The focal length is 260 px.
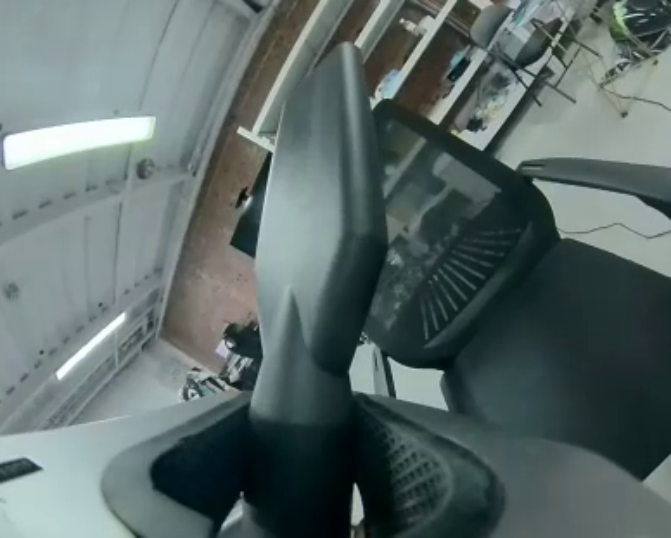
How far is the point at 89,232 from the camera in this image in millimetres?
2143

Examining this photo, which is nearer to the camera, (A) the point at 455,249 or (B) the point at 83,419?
(A) the point at 455,249

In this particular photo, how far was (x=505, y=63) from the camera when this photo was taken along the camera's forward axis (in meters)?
1.54

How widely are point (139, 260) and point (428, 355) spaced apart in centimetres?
440.8

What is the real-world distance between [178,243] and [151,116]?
94.98 inches

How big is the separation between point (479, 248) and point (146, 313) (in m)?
5.58

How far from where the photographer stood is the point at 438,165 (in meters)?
0.56

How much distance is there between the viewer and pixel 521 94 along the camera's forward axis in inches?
70.49

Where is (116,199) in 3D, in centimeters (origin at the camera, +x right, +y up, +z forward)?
(-219.2, 71.0, 206.8)

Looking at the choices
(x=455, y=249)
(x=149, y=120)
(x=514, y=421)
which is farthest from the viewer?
(x=149, y=120)

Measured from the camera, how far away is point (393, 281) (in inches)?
25.21

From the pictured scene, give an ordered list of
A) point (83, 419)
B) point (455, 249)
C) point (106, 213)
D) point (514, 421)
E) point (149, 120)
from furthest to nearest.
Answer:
point (83, 419)
point (106, 213)
point (149, 120)
point (455, 249)
point (514, 421)

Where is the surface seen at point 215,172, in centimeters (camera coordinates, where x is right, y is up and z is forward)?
(-161.8, 133.4, 321.1)

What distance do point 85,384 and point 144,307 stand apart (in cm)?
188.1

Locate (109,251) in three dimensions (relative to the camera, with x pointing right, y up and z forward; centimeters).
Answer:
(-290.6, 22.4, 266.9)

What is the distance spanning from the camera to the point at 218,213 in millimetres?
3480

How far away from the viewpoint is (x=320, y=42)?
7.227 feet

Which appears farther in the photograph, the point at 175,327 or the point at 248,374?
the point at 175,327

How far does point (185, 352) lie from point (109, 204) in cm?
410.5

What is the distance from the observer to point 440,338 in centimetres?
62.4

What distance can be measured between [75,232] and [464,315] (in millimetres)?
3304

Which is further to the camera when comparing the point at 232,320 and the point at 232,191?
the point at 232,320

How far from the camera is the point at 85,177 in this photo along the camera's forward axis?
1738 millimetres
